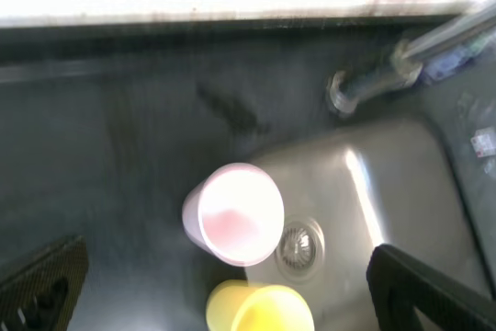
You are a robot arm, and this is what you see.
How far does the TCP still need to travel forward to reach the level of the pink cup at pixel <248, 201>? 157mm ahead.
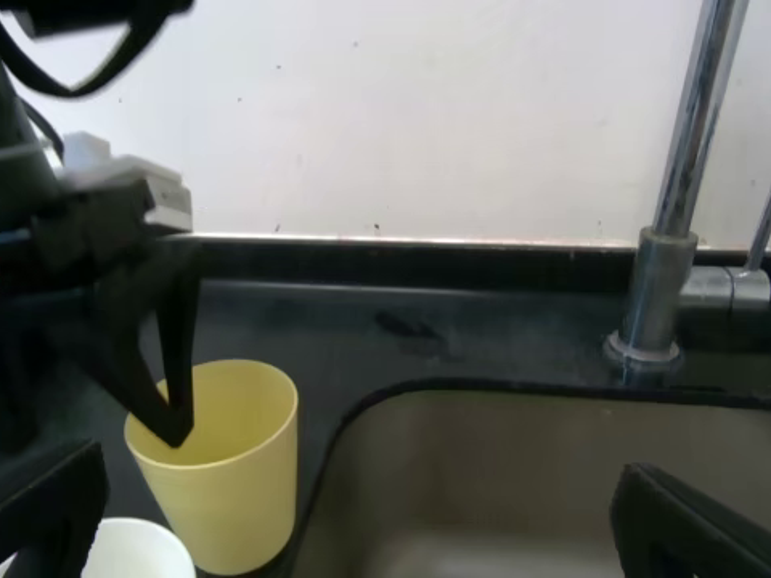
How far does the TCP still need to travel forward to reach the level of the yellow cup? 84mm ahead.
